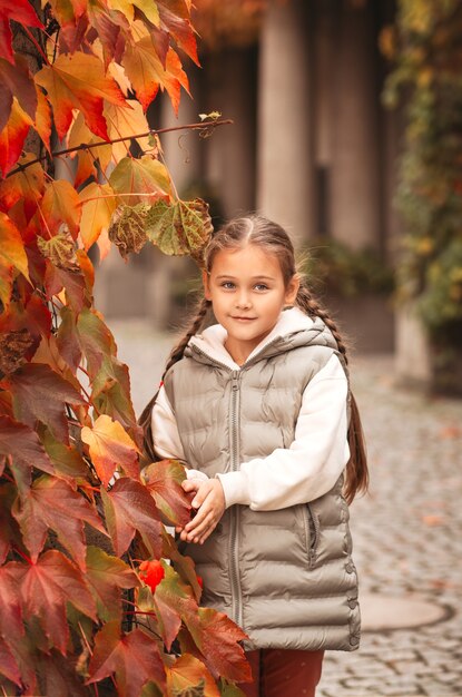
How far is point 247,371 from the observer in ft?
8.55

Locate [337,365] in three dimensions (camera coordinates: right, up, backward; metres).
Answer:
(0.22, -0.04, -2.60)

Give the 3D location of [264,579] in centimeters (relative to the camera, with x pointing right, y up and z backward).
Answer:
(7, -46, -249)

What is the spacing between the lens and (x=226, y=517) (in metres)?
2.54

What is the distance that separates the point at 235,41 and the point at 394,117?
2.75 meters

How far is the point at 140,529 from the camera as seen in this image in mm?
1863

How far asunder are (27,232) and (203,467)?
2.89ft

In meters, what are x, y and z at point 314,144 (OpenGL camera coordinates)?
(1.12, 2.74, -16.69)

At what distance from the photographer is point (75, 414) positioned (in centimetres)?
210

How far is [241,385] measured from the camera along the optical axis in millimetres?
2588

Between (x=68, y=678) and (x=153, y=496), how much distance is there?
1.30 ft

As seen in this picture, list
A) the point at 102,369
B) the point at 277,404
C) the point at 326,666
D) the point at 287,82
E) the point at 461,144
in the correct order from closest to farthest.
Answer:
the point at 102,369
the point at 277,404
the point at 326,666
the point at 461,144
the point at 287,82

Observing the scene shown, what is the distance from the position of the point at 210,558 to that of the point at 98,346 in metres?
0.78

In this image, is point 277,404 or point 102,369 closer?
point 102,369

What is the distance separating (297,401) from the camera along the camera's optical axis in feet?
8.38

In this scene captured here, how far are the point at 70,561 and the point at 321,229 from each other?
1763cm

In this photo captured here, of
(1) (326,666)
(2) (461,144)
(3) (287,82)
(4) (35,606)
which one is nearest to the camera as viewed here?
(4) (35,606)

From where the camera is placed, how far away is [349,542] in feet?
8.55

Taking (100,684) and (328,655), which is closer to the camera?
(100,684)

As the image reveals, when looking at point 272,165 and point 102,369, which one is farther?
point 272,165

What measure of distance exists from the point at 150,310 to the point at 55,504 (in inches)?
792

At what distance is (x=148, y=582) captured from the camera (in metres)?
1.99

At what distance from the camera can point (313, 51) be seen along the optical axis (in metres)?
17.1
